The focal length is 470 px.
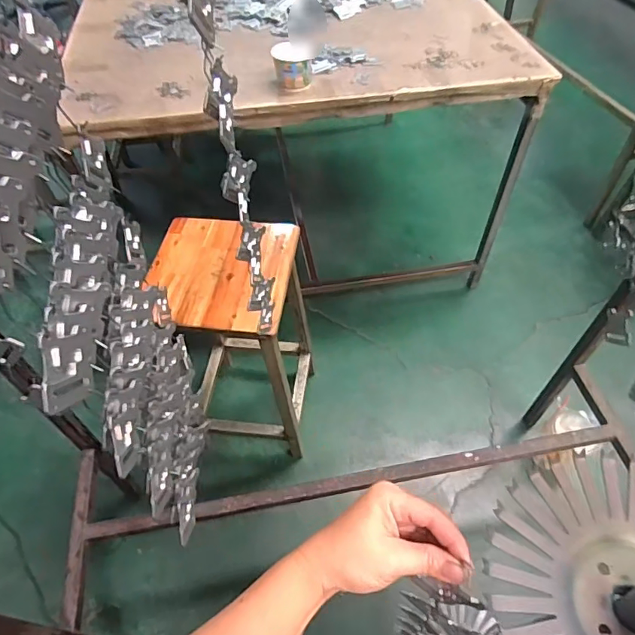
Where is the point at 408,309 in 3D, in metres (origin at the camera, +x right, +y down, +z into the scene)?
(0.326, -0.028, 1.706)

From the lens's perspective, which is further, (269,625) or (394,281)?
(394,281)

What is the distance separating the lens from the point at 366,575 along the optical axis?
1.095ft

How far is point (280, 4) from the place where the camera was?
1396 mm

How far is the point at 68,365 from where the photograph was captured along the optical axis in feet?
0.891

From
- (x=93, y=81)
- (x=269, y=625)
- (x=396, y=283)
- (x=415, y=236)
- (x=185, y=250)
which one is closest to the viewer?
(x=269, y=625)

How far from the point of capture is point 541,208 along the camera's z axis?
1916 millimetres

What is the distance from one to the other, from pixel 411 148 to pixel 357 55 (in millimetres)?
1229

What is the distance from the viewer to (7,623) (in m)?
0.709

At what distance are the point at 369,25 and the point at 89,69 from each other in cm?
76.6

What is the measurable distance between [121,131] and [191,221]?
25.8 centimetres

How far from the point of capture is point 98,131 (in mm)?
1050

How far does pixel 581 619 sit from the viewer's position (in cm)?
32.3

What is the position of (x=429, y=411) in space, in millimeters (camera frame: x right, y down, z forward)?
(351, 292, 1478)

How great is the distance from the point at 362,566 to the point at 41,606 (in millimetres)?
1211

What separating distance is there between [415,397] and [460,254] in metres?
0.651

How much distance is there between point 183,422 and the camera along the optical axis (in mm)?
550

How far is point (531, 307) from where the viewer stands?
173.0cm

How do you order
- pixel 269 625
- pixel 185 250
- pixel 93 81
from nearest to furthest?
pixel 269 625 < pixel 185 250 < pixel 93 81

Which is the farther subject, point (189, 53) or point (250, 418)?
point (250, 418)

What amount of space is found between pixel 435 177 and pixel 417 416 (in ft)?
4.086

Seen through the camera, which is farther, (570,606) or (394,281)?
(394,281)

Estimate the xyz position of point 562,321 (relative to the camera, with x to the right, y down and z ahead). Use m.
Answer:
(0.870, 0.015, 1.684)
